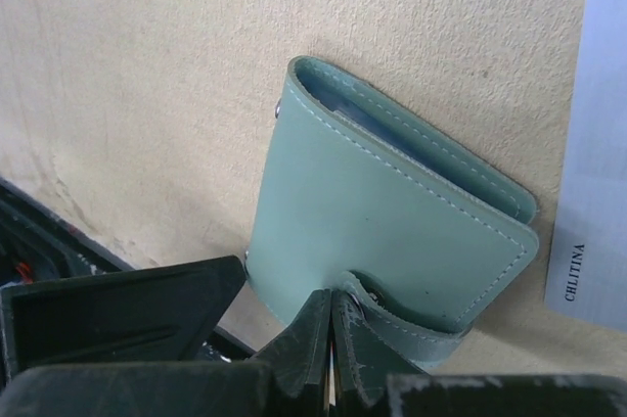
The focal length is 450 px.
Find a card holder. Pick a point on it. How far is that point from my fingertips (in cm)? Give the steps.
Where the fingertips would meet: at (333, 304), depth ≈ 14.8 cm
Card holder: at (393, 219), depth ≈ 11.5 cm
Forward = object depth - fingertip depth = 11.5 - 14.8 = -3.3 cm
Right of the fingertips ≈ 1.6 cm
Down from the fingertips ≈ -2.8 cm
Distance = √(forward² + right² + down²) = √((-3.3)² + 1.6² + (-2.8)²) = 4.6 cm
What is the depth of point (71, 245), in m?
0.323
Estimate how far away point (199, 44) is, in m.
0.150
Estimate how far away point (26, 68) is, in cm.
23.2
